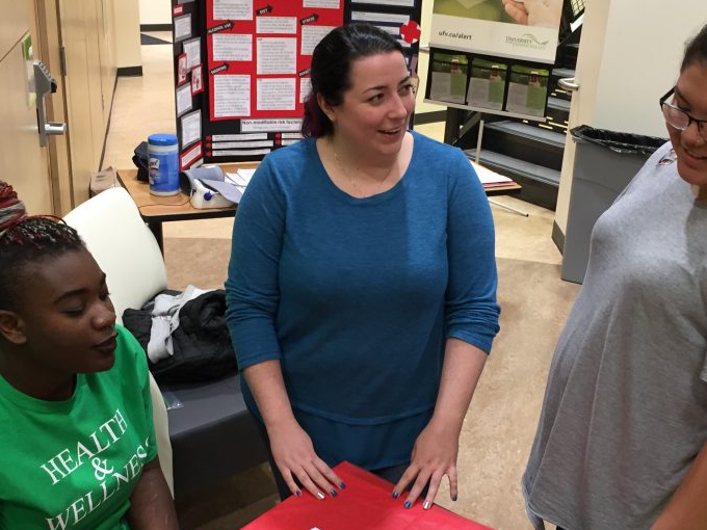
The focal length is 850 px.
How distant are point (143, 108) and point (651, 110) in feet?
17.0

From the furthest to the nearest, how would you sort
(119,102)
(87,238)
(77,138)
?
(119,102) → (77,138) → (87,238)

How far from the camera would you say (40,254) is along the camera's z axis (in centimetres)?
137

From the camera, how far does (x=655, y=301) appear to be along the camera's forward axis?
1271 mm

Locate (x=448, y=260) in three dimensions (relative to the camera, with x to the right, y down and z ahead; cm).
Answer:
(18, -1, 161)

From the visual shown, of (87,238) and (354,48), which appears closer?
(354,48)

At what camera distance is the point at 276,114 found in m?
3.35

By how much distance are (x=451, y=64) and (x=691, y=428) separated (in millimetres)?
4069

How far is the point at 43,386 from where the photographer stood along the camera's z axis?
1.43m

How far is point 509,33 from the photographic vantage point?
190 inches

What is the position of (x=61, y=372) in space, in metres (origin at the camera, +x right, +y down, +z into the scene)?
(-0.49, 0.18, 1.43)

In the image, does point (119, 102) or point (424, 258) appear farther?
point (119, 102)

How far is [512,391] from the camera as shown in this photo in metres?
3.48

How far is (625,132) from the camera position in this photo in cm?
420

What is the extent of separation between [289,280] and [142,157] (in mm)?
1871

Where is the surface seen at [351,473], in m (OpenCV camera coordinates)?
(0.00, 0.38, 1.54)

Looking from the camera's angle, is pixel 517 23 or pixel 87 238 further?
pixel 517 23

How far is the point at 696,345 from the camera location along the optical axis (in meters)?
1.25

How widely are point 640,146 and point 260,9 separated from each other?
1962 mm

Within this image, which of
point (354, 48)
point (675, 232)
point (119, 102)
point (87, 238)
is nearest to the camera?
point (675, 232)

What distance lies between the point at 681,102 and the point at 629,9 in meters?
3.06

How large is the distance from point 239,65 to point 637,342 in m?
2.27

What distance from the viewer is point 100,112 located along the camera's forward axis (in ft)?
19.6
